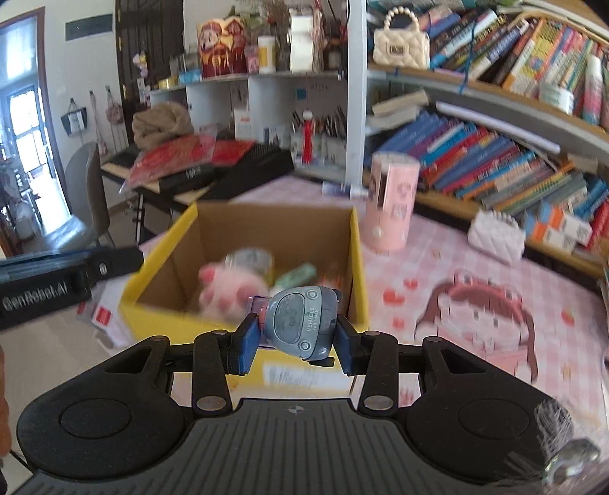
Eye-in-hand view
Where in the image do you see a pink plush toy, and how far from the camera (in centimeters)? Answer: (228, 293), 29.5 centimetres
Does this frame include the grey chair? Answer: yes
